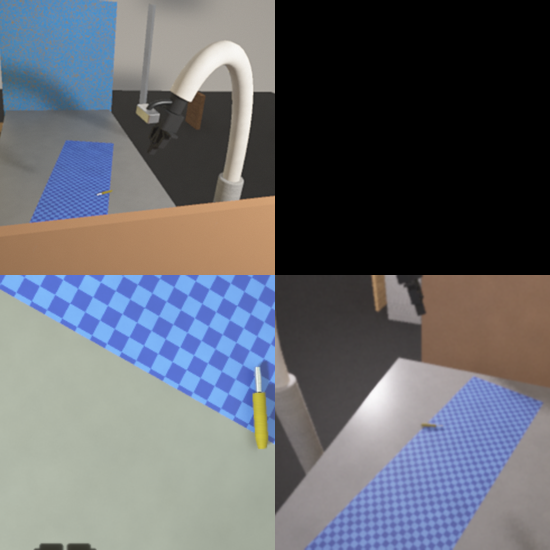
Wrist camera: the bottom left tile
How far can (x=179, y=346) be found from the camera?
34.5cm

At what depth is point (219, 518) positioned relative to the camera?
35.1 cm

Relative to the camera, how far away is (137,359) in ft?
1.10

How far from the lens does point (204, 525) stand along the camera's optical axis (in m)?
0.35

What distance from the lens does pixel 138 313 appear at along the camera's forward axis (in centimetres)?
33.7

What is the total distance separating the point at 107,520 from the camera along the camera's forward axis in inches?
12.91

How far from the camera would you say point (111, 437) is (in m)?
0.33

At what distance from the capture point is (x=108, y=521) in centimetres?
32.8

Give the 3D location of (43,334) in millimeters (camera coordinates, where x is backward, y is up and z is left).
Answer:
(-318, 50, 61)

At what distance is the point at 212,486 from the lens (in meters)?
0.35

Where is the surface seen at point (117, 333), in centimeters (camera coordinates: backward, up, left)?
(-33.3, 5.2, 1.4)
